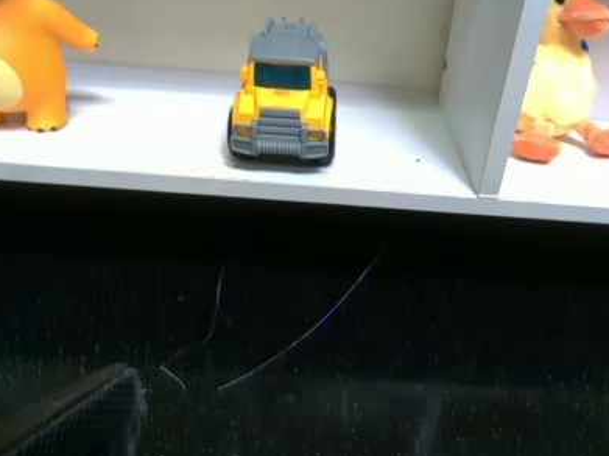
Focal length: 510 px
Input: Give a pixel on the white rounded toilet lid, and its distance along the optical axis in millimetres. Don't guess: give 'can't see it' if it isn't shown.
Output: can't see it
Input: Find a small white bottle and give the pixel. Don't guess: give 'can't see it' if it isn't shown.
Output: can't see it
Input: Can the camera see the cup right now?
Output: No
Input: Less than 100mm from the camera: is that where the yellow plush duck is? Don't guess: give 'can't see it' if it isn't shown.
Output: No
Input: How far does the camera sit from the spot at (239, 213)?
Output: About 447mm
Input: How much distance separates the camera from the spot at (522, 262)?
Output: About 402mm
